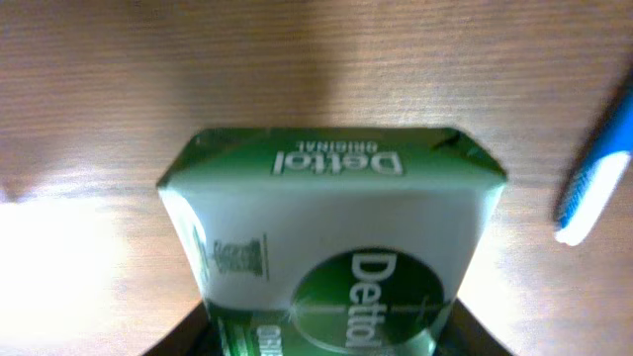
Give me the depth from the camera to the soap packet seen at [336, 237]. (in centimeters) 5.4
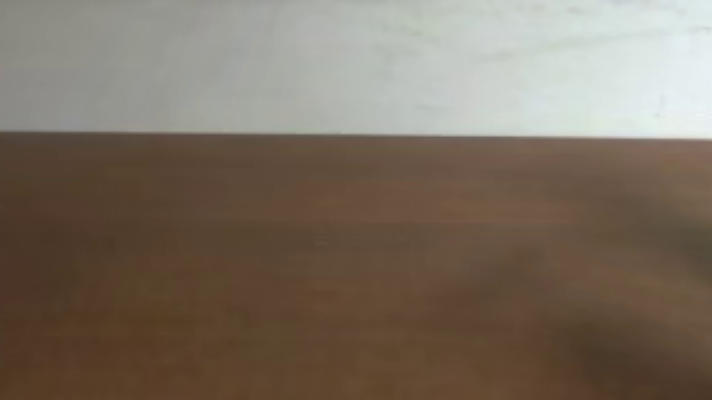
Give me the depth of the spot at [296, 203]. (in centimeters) 53.9
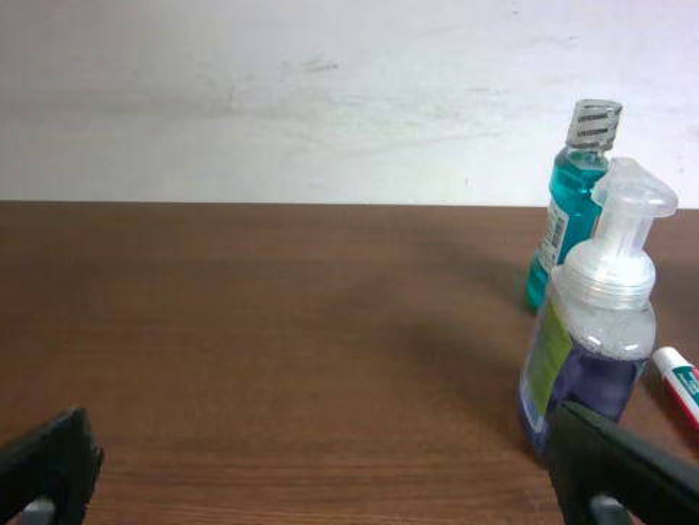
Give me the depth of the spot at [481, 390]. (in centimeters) 34.1
